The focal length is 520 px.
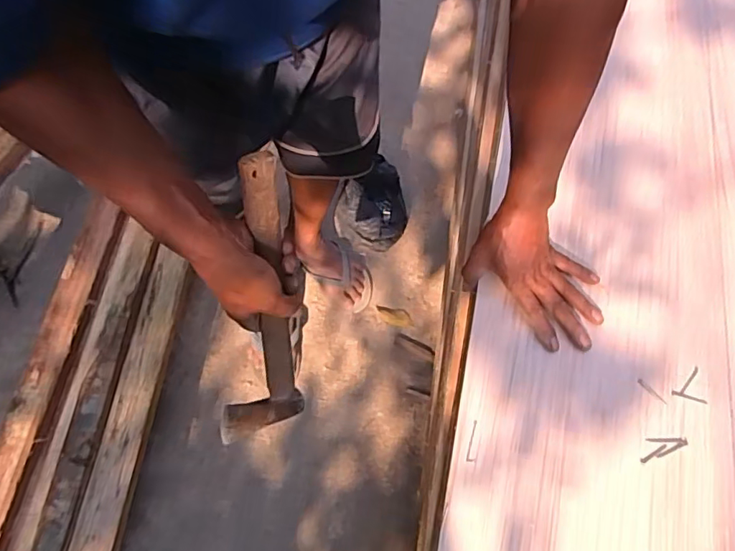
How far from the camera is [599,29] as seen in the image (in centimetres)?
40.3

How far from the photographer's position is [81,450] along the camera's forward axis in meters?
0.91

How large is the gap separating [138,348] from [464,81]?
106.9 centimetres

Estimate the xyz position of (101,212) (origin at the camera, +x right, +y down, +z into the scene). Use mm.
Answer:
(-531, -127, 1071)

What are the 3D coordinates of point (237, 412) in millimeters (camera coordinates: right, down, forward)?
(-151, 161, 615)

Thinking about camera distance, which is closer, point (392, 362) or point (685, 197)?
point (685, 197)

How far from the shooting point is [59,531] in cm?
85.9

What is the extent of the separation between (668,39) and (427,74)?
72.7 centimetres

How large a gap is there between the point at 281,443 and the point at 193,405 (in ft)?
0.66

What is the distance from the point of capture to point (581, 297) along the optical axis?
0.60 metres

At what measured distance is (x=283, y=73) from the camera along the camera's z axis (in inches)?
25.23

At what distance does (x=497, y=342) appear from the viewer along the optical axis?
1.932 feet

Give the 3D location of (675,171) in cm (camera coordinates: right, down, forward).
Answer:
(42.3, -14.3, 68.9)

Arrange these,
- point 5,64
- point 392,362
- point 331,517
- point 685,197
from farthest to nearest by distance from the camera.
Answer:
point 392,362, point 331,517, point 685,197, point 5,64

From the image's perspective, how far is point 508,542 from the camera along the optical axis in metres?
0.50

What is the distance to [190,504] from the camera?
3.382ft

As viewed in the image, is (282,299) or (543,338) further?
(543,338)

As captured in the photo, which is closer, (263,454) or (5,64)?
(5,64)

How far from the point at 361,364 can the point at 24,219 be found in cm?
86.6

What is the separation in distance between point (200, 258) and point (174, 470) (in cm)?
75.4

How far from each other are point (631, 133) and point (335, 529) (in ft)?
2.90

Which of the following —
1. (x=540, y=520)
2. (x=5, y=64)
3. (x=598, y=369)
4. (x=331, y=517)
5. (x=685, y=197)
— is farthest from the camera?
(x=331, y=517)

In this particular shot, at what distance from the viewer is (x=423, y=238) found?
1.25 meters
